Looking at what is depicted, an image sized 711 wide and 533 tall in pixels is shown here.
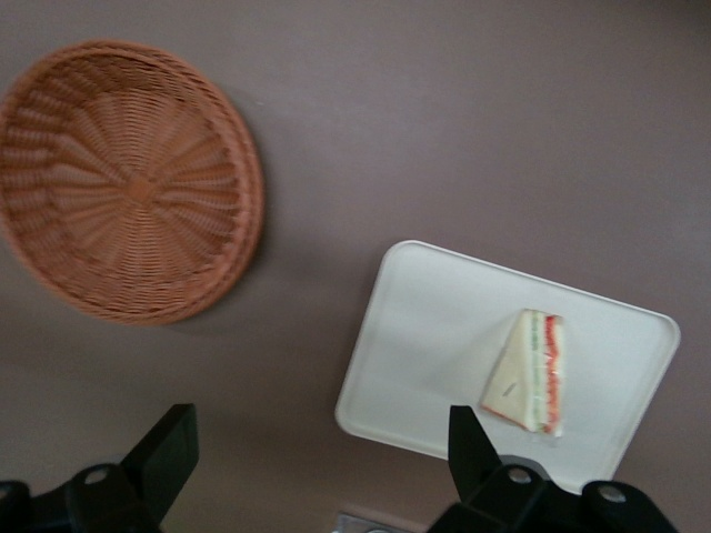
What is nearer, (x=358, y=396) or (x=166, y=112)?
(x=166, y=112)

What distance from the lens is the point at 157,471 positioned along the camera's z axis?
0.388 feet

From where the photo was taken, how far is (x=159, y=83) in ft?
1.473

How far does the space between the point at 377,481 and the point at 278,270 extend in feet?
1.039

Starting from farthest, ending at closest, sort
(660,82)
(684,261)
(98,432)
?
(98,432) > (684,261) > (660,82)

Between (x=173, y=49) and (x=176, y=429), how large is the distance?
18.40 inches

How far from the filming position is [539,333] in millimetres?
519

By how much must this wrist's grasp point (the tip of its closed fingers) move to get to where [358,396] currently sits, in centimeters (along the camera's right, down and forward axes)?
(1.2, 10.7, 38.6)

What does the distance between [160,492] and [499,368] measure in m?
0.483

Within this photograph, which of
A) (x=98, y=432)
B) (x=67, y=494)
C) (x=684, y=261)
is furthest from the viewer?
(x=98, y=432)

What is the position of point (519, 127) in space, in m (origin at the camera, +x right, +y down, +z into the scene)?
(0.179, -0.162, 0.478)

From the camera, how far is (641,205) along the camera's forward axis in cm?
49.5

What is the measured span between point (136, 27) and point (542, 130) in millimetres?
458

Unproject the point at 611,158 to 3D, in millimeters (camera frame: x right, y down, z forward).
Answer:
(286, -129, 484)

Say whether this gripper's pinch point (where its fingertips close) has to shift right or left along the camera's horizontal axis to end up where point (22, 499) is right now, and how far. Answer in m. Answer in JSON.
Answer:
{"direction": "left", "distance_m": 0.066}

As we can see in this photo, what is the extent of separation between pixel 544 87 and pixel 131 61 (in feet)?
1.418

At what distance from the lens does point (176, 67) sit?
41.7 centimetres

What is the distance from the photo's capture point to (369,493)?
1.921 feet

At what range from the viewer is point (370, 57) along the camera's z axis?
0.465 metres

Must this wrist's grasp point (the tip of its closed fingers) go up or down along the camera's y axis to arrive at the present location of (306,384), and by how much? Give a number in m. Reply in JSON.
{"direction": "down", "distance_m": 0.092}

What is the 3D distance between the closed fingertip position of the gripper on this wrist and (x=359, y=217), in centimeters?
36.0

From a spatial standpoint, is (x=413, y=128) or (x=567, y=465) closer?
(x=413, y=128)

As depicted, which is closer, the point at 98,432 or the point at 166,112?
the point at 166,112

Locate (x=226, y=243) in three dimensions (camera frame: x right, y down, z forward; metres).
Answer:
(-0.153, -0.033, 0.497)

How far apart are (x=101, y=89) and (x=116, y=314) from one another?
0.808ft

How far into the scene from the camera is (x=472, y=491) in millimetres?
115

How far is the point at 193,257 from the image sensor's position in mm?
505
